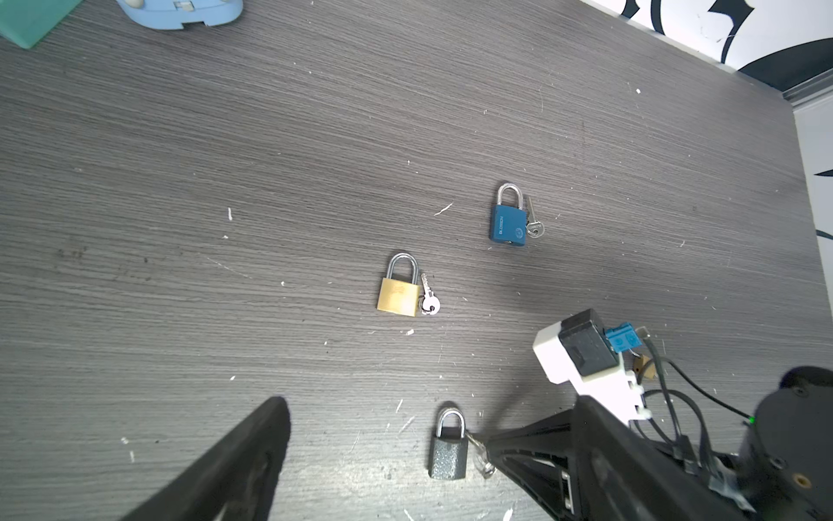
Input: Sorting by position in the frame with the lowest in the image listed first, which of the silver key at (429,305) or the blue padlock at (507,215) comes first?
Output: The silver key
Input: Suppose the image is mirrored top-to-bottom; is the brass padlock at (400,294) then positioned lower in it than the black padlock at (449,451)?
Output: Yes
